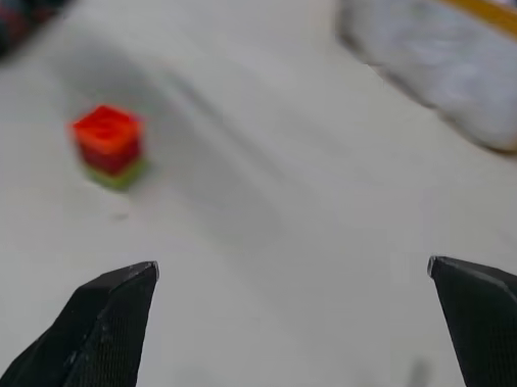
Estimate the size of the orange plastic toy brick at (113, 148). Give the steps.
Actual size: about 5.2 cm
Opposite edges: (99, 106), (126, 185)
Size in the image = sqrt((126 - 99)^2 + (185 - 106)^2) = 83 px
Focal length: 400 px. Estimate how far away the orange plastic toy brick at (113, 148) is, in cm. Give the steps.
Depth = focal length * actual size / size in the image = 400 * 5.2 / 83 = 25.1 cm
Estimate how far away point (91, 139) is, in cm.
23.6
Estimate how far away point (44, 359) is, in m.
0.061
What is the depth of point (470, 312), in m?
0.085
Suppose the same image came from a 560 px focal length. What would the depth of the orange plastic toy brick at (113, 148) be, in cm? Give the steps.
Depth = focal length * actual size / size in the image = 560 * 5.2 / 83 = 35.1 cm
